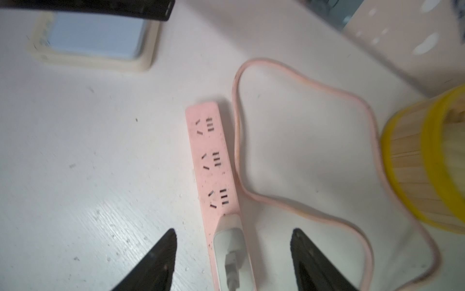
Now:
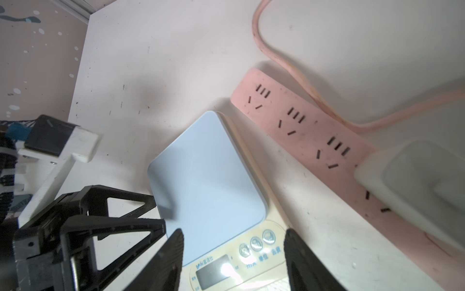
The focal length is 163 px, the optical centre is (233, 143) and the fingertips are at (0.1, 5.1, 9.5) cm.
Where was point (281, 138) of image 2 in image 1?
[198, 165]
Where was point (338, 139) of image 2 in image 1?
[226, 193]
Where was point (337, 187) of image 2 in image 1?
[205, 220]
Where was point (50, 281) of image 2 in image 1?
out of view
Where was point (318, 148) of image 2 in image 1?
[213, 189]
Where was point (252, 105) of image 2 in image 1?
[196, 127]
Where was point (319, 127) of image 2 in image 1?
[223, 177]
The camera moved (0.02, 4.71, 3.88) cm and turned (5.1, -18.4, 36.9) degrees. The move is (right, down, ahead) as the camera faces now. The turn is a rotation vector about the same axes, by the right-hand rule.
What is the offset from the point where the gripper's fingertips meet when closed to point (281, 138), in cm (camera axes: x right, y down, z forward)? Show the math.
Same point in image 1: (198, 165)
Lens distortion: small
With the camera's turn undone = (198, 165) rotated by (-5.1, 18.4, -36.9) degrees = (272, 180)
Disparity in y = 180 - 138 = 42 px
Pixels from centre = 180 - 143 = 37 px
Depth = (focal length * move down - pixels from centre * move ahead) / disparity = (163 * 4.71 - 37 * 3.88) / 42 = (767.73 - 143.56) / 42 = 624.17 / 42 = 14.9 cm
Right of the camera = (x - centre x) * depth / focal length = (281 - 233) * 14.9 / 163 = 4.4 cm
Down from the camera = (y - centre y) * depth / focal length = (138 - 143) * 14.9 / 163 = -0.5 cm
Offset = (right, down, depth) - fingertips = (4.4, -0.5, 14.9) - (0.1, 5.1, 9.5) = (4.3, -5.6, 5.4) cm
Between the fingers? no
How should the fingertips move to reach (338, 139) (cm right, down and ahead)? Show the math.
Same point in image 1: (226, 193)
Lens distortion: small, but non-square pixels can throw off triangulation
Depth by eye ≈ 13.3 cm
Right of the camera = (x - centre x) * depth / focal length = (338 - 233) * 13.3 / 163 = 8.6 cm
Down from the camera = (y - centre y) * depth / focal length = (139 - 143) * 13.3 / 163 = -0.3 cm
Offset = (right, down, depth) - fingertips = (8.6, -0.3, 13.3) - (0.1, 5.1, 9.5) = (8.5, -5.4, 3.8) cm
Between the fingers? no
